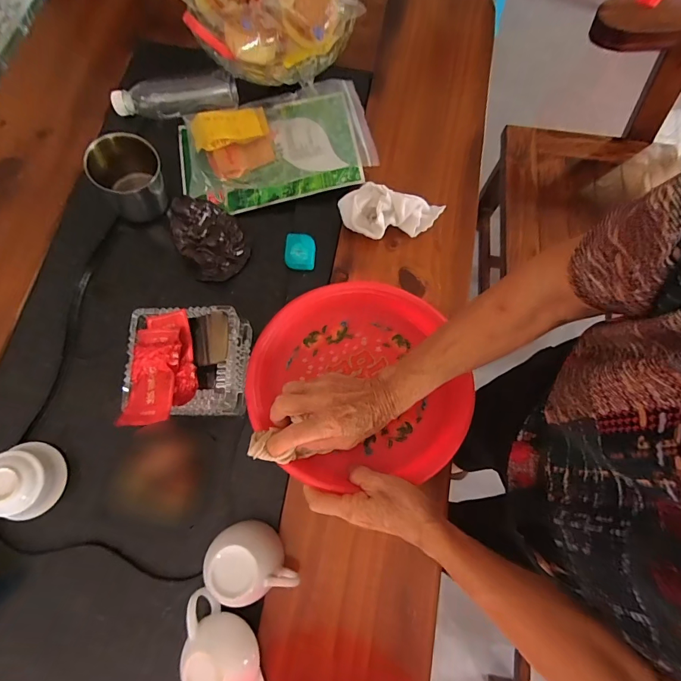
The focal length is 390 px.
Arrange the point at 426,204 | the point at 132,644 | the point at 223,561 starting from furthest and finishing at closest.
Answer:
the point at 426,204, the point at 132,644, the point at 223,561

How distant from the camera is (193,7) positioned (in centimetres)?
53.9

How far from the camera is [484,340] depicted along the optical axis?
1.186 feet

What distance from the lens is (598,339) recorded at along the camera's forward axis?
1.024 feet

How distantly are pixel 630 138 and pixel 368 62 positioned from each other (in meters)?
0.78

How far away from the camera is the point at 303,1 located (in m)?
0.50

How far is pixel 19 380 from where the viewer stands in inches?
19.22

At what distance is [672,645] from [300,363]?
38.5 centimetres

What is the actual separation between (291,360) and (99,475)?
10.62 inches

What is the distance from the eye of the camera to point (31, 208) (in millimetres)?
571

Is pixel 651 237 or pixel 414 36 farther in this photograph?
pixel 414 36

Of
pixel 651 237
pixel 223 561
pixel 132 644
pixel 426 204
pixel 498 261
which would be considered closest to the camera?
pixel 651 237

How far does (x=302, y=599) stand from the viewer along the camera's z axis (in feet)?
1.42

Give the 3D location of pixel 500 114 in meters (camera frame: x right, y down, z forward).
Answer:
(0.658, -0.927, 1.613)

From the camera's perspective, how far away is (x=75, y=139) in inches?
22.79

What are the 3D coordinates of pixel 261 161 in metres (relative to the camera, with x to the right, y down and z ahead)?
(-0.117, -0.263, 0.578)

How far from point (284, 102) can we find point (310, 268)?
0.926 ft

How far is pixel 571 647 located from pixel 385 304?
36.6 cm

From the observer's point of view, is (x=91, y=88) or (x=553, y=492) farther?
(x=91, y=88)

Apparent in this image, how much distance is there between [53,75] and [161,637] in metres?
0.85

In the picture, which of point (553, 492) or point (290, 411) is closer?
point (553, 492)

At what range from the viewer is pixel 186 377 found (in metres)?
0.44

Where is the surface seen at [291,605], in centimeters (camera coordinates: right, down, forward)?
(-5.4, 29.1, 43.1)
